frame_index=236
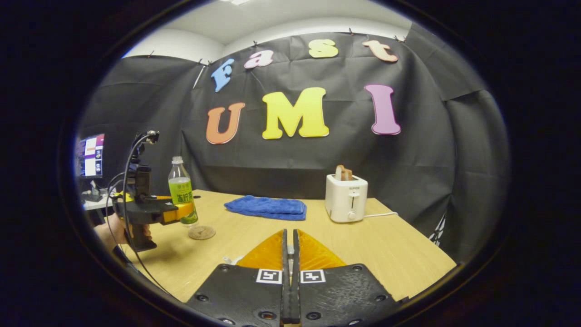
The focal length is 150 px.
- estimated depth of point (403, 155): 55.8 centimeters
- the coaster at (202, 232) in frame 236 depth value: 35.1 centimeters
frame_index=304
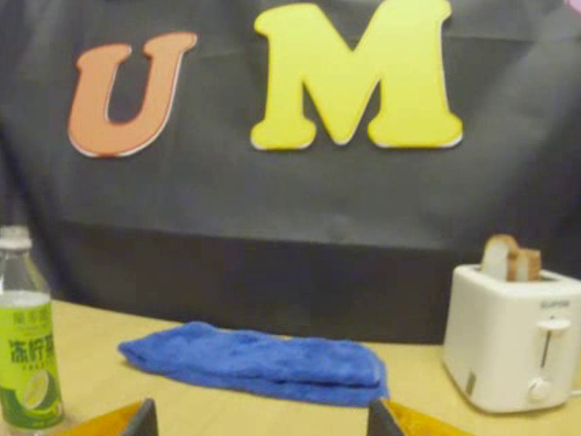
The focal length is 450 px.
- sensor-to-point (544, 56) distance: 57.4 centimeters
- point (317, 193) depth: 70.6 centimeters
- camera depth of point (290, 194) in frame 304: 71.9 centimeters
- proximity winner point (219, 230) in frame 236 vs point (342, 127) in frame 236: point (219, 230) in frame 236
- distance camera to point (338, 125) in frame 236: 65.2 centimeters
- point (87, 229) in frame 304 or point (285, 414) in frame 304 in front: point (285, 414) in frame 304
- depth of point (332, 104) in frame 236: 65.0 centimeters
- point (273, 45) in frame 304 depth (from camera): 74.7 centimeters
